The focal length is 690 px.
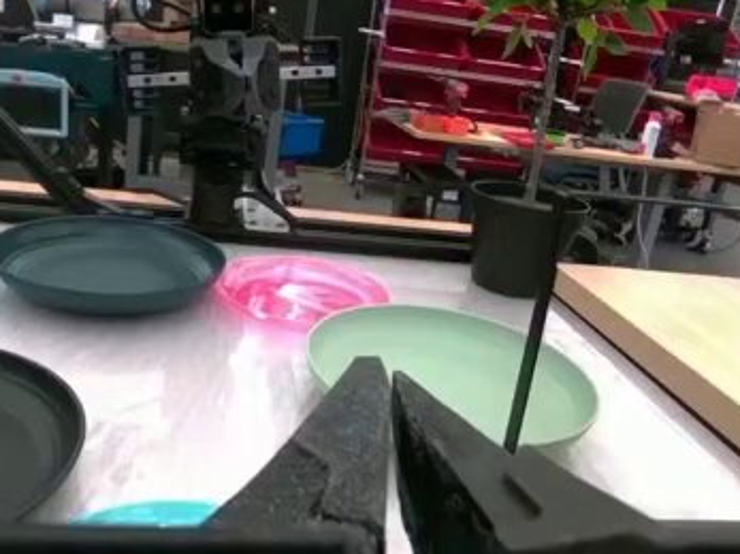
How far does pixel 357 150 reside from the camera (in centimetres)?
496.5

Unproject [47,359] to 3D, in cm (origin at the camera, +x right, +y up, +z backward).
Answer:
(-22.1, -5.6, -45.6)

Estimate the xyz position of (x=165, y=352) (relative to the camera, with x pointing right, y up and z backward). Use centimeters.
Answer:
(-14.9, -5.5, -49.0)

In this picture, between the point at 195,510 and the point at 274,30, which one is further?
the point at 274,30

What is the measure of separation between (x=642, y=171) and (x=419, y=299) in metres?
3.27

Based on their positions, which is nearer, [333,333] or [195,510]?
[195,510]

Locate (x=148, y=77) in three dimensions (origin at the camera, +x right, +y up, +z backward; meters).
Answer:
(-0.187, 0.168, -0.563)

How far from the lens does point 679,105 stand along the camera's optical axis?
3.82 metres

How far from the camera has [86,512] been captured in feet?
1.07

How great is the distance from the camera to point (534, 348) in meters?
0.35

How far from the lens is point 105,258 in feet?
2.01

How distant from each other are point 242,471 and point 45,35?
2890 mm

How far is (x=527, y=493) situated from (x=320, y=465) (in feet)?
0.07

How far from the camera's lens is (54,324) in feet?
1.65

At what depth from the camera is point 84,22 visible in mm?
2753

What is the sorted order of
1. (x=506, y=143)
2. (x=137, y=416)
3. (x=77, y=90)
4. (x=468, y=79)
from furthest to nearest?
(x=468, y=79) → (x=506, y=143) → (x=77, y=90) → (x=137, y=416)

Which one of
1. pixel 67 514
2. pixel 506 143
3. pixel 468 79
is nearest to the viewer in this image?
pixel 67 514

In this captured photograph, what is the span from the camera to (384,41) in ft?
15.65

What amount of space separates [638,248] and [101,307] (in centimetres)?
392.0

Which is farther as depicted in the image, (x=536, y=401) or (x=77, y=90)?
(x=77, y=90)

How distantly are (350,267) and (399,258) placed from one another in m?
0.07

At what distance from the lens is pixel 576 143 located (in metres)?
3.52

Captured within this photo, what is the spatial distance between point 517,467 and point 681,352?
7.85 inches
